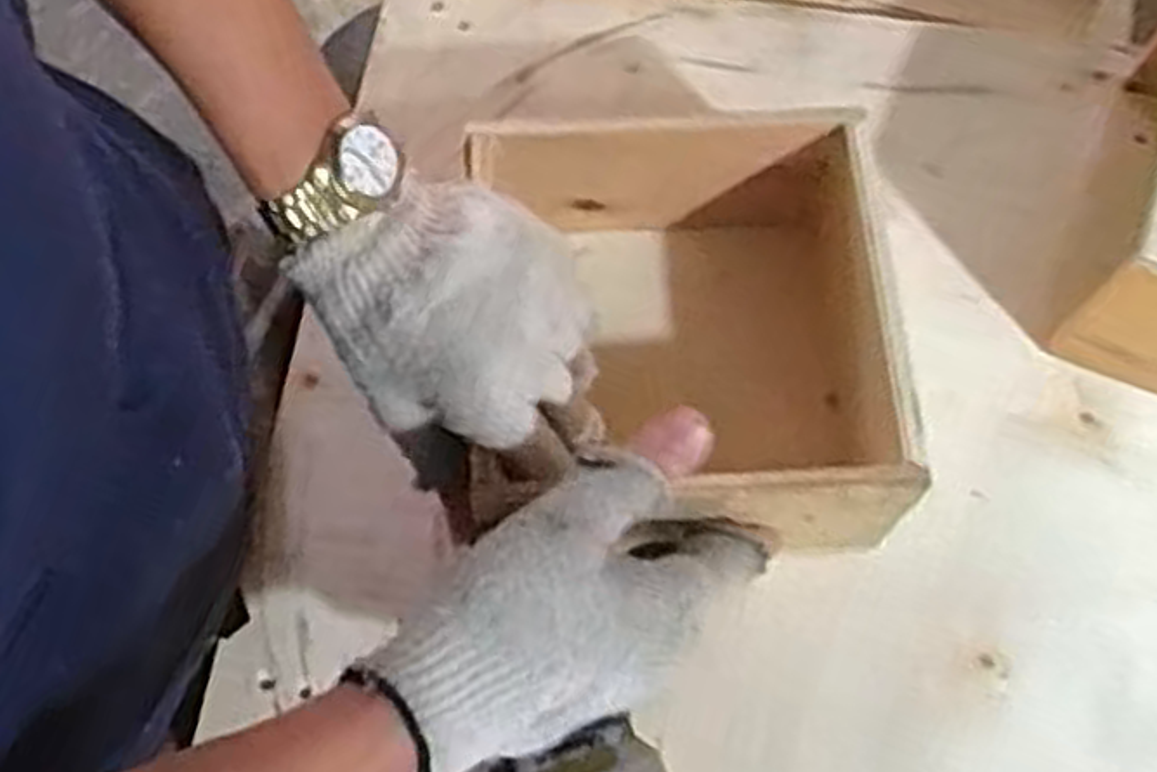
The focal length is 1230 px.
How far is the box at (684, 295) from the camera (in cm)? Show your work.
Opposite edges: (465, 173), (863, 173)
Real span ≈ 16.5 cm
Span in the image = 863 - 465 = 398 px
Distance = focal length × real span / span in the image = 1230 × 16.5 / 398 = 51.0 cm
